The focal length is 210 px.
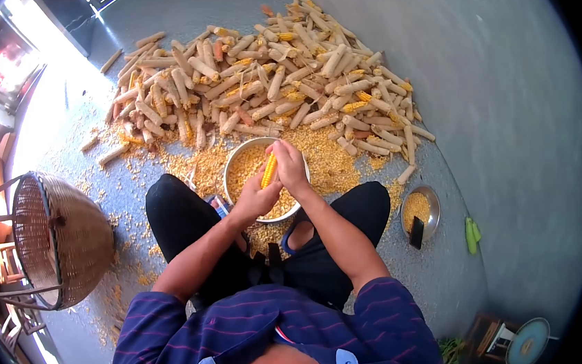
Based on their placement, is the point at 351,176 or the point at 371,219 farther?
the point at 351,176

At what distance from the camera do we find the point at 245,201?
411 mm

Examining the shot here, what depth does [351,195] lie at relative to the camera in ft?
1.596

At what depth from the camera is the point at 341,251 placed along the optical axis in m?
0.398

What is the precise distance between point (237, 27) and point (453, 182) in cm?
160.2

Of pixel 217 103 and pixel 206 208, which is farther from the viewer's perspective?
pixel 217 103

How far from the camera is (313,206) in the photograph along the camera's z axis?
430 millimetres

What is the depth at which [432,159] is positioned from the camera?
1.058 metres

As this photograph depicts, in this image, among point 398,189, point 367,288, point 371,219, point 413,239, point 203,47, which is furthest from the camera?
point 398,189

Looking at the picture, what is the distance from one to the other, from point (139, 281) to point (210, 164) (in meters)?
0.640

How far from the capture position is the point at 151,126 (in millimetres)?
726

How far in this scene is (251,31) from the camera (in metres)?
0.941

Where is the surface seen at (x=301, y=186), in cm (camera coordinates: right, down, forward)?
(2.1, 0.8, 43.4)

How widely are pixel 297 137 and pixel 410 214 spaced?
68.6 centimetres

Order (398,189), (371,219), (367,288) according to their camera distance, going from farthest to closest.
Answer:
(398,189) > (371,219) > (367,288)

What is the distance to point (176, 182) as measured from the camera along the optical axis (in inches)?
16.36

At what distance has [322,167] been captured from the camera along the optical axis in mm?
885

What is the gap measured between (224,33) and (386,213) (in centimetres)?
89.2

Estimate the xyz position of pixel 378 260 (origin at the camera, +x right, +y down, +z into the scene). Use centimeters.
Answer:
(16.8, 14.9, 36.2)

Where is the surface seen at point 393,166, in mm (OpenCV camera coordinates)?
(516, -73, 979)

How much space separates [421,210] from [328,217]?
0.827 m

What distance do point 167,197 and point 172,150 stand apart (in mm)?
521

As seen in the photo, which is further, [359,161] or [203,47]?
[359,161]
